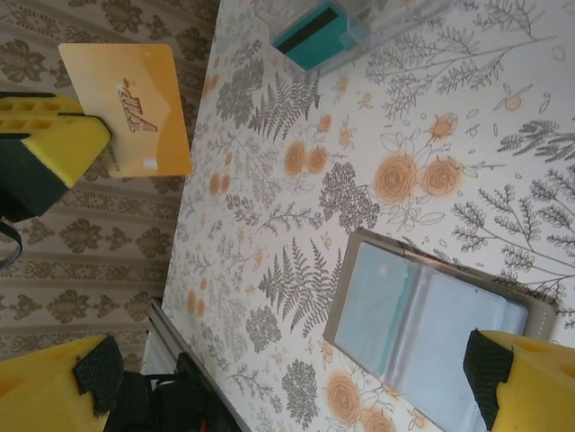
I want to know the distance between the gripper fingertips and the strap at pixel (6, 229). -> 8.6 inches
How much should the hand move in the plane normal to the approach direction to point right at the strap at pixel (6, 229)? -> left 7.0 inches / down 1.1 inches
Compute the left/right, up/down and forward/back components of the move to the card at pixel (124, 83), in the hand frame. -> left 3.5 inches / up 2.2 inches / forward 5.2 inches
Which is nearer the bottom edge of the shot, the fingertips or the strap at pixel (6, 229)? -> the fingertips
